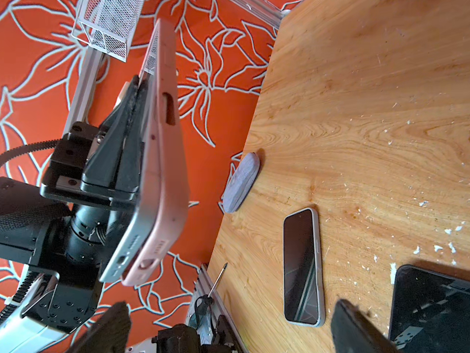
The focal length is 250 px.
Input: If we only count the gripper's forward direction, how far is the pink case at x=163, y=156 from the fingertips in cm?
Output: 2.4cm
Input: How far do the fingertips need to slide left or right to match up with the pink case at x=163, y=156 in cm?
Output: left by 2.4cm
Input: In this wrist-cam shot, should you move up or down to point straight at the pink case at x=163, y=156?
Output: up
